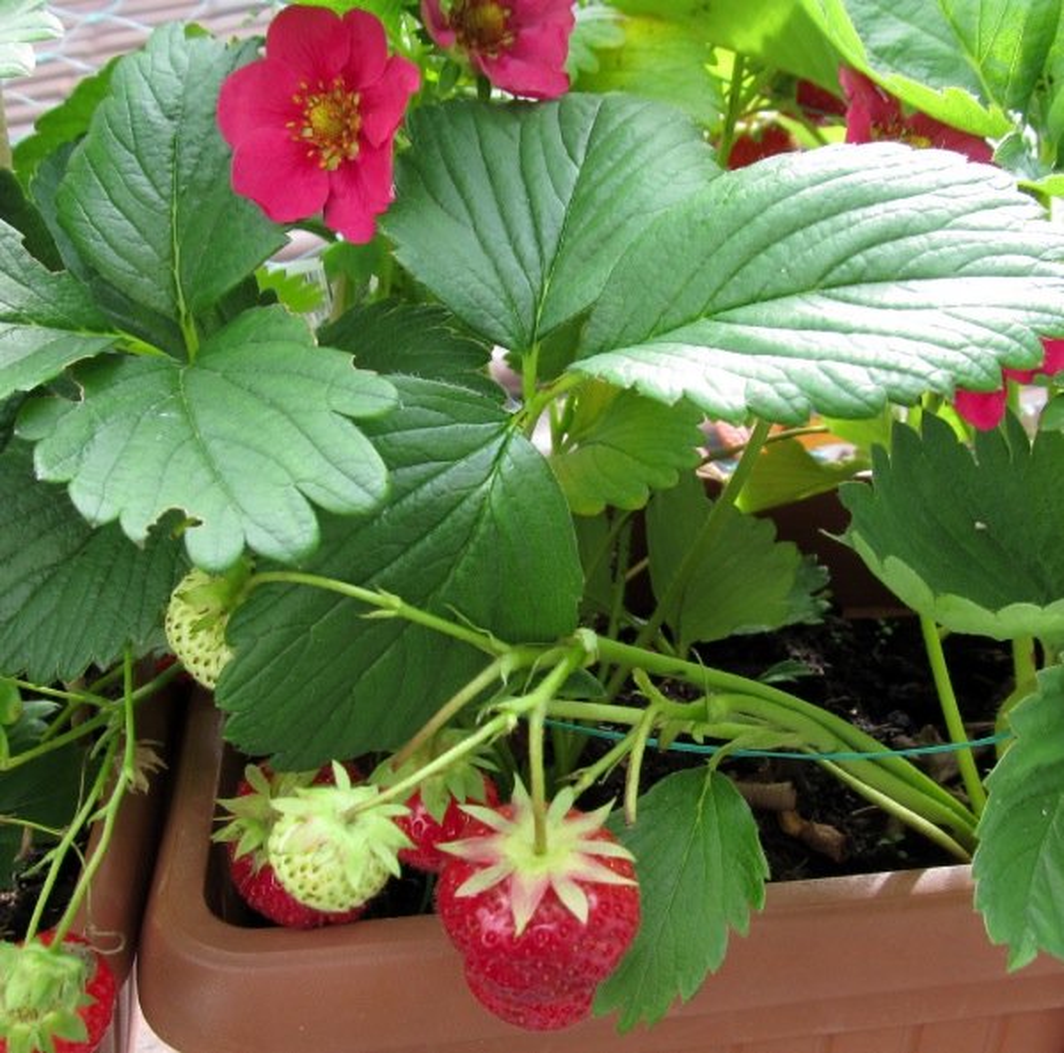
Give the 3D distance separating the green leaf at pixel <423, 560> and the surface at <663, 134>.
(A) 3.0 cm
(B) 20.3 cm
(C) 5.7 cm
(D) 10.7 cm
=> (D)
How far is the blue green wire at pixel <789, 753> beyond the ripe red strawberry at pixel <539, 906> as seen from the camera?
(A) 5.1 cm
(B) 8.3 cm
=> (B)
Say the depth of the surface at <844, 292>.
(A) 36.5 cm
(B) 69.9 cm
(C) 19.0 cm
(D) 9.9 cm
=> (A)
